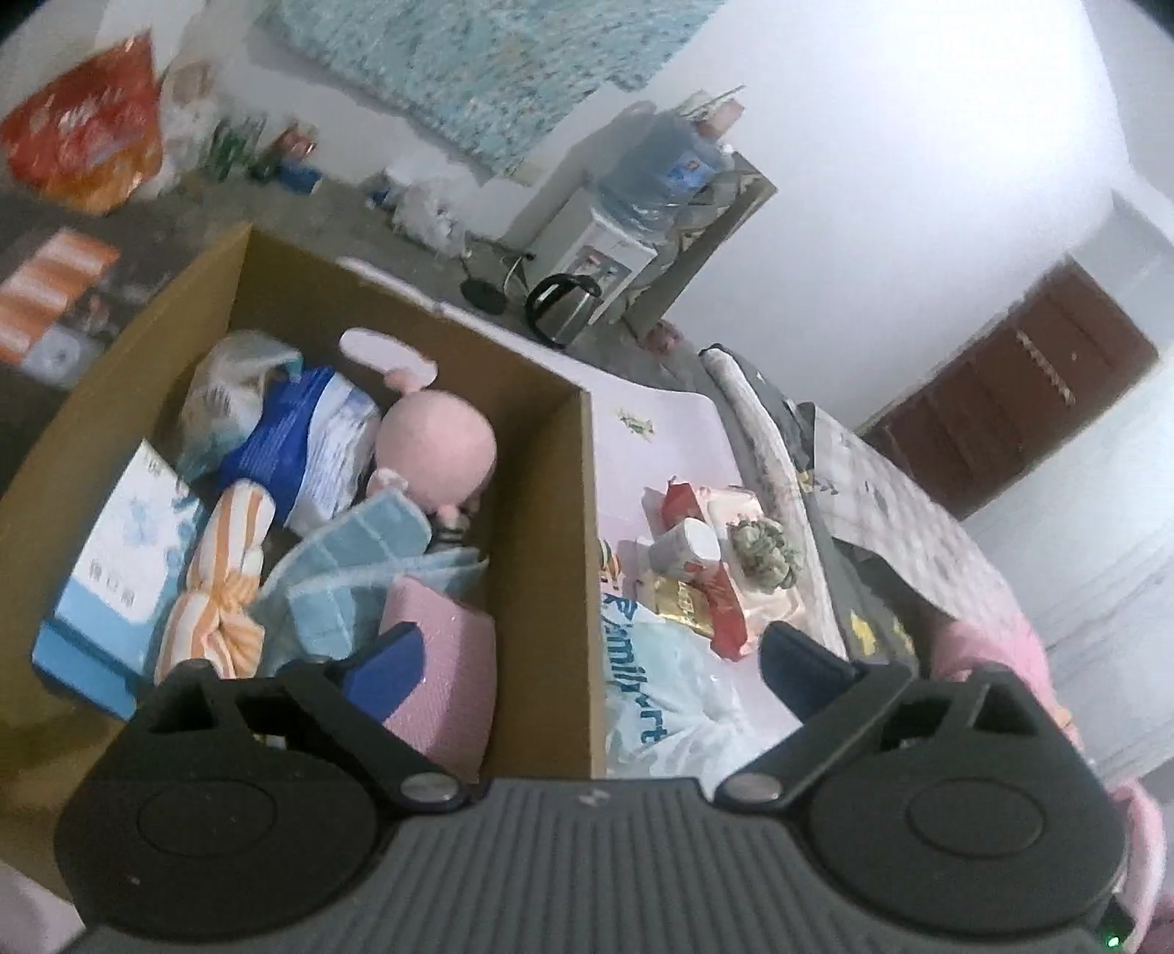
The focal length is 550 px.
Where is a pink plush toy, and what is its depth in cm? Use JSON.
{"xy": [434, 445], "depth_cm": 33.8}
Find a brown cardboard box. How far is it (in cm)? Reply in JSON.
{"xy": [250, 279], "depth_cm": 30.5}
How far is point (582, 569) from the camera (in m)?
0.30
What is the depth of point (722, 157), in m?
1.38
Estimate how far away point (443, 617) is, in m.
0.29
